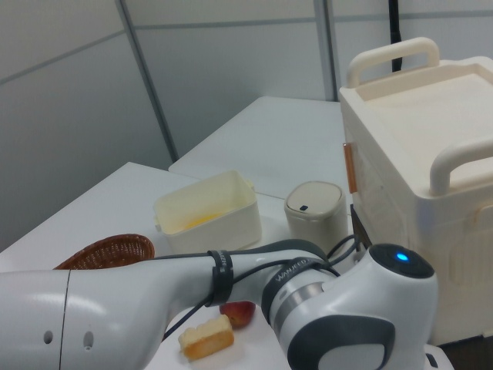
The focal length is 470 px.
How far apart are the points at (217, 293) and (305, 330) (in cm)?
12.3
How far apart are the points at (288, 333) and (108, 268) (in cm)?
19.2
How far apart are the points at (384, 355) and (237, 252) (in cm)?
20.0
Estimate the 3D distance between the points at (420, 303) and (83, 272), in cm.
33.4
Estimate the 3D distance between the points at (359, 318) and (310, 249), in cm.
12.4
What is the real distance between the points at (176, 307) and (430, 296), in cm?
26.6
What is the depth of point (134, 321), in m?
0.406
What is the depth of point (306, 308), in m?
0.477
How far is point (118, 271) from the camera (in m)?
0.444
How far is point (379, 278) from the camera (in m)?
0.477
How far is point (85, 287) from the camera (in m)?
0.407
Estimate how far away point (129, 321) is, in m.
0.403
